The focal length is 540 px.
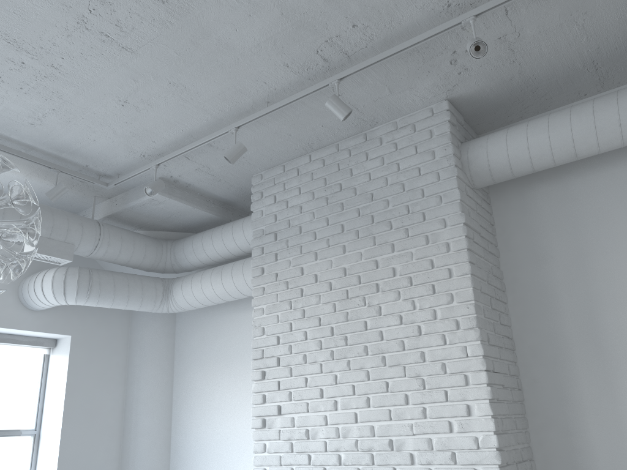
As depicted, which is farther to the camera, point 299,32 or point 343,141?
point 343,141

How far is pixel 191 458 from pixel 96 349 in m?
1.29

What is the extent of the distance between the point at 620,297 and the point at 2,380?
25755 mm

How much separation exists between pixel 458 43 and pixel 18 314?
390cm

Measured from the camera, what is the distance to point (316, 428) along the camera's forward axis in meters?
3.40

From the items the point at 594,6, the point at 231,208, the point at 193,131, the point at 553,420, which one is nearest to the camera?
the point at 594,6

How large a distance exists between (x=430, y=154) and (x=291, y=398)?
181cm

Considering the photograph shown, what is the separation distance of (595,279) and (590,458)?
1.00m

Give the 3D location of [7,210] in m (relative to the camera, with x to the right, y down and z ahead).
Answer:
(-2.14, -0.17, 3.80)

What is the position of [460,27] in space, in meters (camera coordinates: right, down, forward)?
(0.77, -1.08, 2.82)

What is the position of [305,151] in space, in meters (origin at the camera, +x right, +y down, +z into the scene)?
(-0.06, -0.62, 4.00)

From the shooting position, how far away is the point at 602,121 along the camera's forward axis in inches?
116

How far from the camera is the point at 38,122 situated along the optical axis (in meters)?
3.49

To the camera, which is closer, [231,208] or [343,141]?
[343,141]

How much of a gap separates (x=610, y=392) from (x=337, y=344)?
1564mm

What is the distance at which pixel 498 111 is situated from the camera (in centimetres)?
360

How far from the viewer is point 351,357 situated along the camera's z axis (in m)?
3.37

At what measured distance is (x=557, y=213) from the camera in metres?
3.42

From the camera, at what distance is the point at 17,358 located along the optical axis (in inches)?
956

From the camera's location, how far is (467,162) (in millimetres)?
3355

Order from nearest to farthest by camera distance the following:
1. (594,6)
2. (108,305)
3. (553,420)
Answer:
1. (594,6)
2. (553,420)
3. (108,305)

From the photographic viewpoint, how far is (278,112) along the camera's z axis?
11.5 feet

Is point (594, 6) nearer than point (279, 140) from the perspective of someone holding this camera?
Yes
